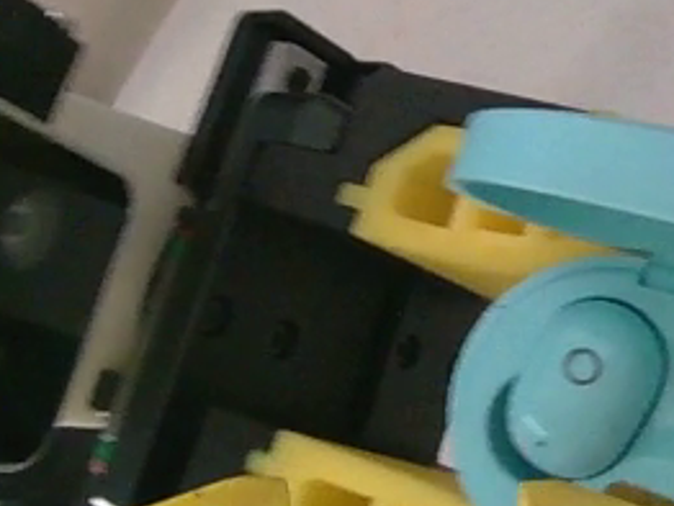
| real distance the spot at pixel (104, 348) to the spot at pixel (88, 137) | 0.035 meters |
| real distance the spot at pixel (577, 29) to the spot at pixel (68, 330) | 0.443 meters |
| real distance the spot at pixel (510, 247) to the spot at pixel (302, 152) | 0.037 meters |
| distance camera to the spot at pixel (577, 29) | 0.524 meters |
| closer: the spot at pixel (68, 330) or the spot at pixel (104, 348) | the spot at pixel (68, 330) |
